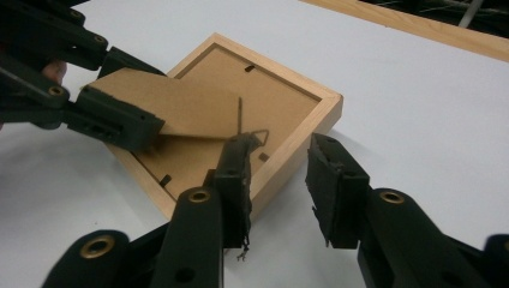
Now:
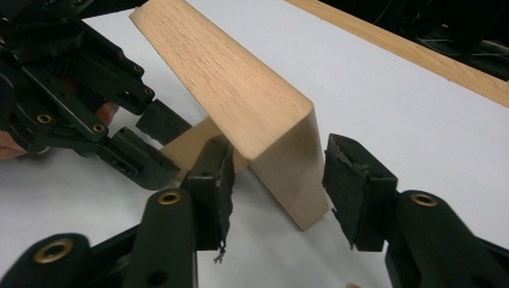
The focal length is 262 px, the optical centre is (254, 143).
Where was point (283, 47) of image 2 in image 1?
[227, 21]
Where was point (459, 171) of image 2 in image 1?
[401, 103]
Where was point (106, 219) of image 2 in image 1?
[67, 209]
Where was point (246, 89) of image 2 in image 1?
moved
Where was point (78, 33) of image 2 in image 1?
moved
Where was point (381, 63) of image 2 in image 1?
[322, 21]
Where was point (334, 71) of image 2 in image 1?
[279, 35]
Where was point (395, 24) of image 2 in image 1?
out of view
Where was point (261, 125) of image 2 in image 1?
moved
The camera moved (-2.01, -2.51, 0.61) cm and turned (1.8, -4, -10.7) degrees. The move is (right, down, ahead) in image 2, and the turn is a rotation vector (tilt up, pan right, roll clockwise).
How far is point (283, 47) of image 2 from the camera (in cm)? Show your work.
Match in image 1: (227, 21)
Lens distortion: small
Without the rotation = (227, 21) rotated by (-1.8, 4, 10.7) degrees = (267, 30)
Disparity in y = 30 - 47 = -17 px
Pixels from centre = 30 - 143 = -113 px
Depth = (focal length * move down - pixels from centre * move ahead) / disparity = (262 * (-2.51) - (-113) * 0.61) / (-17) = (-657.62 - (-68.93)) / (-17) = -588.69 / (-17) = 34.6 cm
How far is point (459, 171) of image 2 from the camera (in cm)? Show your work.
Match in image 1: (401, 103)
Lens distortion: small
Without the rotation = (401, 103) rotated by (-1.8, 4, 10.7) degrees = (430, 141)
Disparity in y = 141 - 171 = -30 px
Pixels from centre = 141 - 143 = -2 px
Depth = (focal length * move down - pixels from centre * move ahead) / disparity = (262 * (-2.51) - (-2) * 0.61) / (-30) = (-657.62 - (-1.22)) / (-30) = -656.4 / (-30) = 21.9 cm
